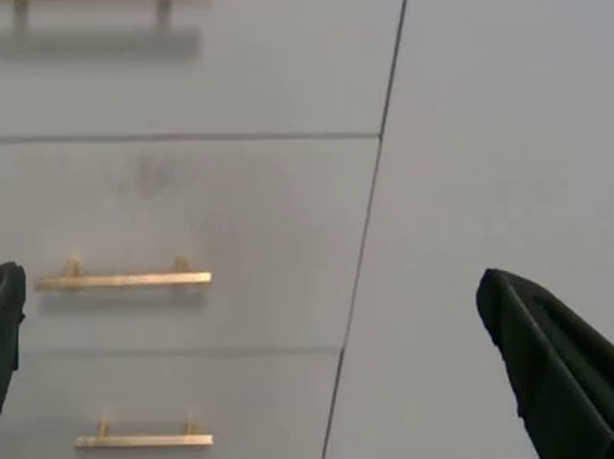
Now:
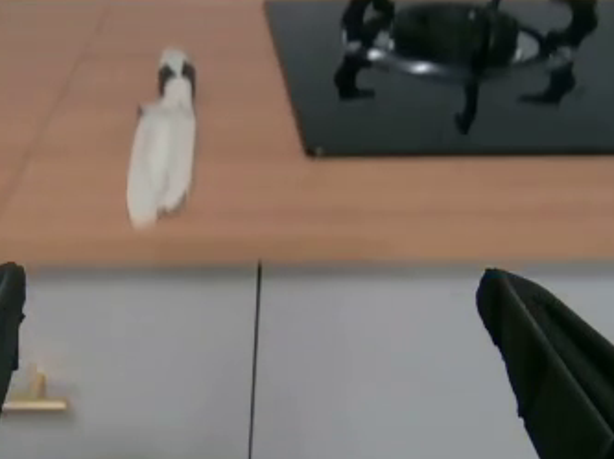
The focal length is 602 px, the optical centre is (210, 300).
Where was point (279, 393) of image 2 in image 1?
[426, 25]
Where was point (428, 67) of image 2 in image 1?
out of view
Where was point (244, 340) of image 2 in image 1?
out of view
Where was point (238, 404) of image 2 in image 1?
[378, 44]
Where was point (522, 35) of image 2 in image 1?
out of view
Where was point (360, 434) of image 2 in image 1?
[501, 109]
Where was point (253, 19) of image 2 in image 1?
out of view
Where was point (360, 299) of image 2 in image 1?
out of view
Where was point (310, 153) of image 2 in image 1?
out of view
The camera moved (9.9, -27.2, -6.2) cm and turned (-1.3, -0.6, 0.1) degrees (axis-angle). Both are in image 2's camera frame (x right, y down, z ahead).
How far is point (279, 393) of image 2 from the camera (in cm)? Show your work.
Same point in image 1: (426, 25)
Lens distortion: small
With the camera's turn undone = (426, 25) rotated by (1.3, 0.6, -0.1) degrees = (435, 7)
Parallax in y = 7 - 393 = -386 px
Pixels from centre = 7 - 300 = -293 px
Depth = (focal length · move down - pixels from centre · move ahead) / parallax = (602 · (-27.2) - (-293) · (-6.2)) / (-386) = (-16374.4 - 1816.6) / (-386) = -18191 / (-386) = 47.1 cm
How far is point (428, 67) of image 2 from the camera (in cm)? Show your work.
Same point in image 1: out of view, so can't triangulate
Depth by eye ≈ 53.6 cm
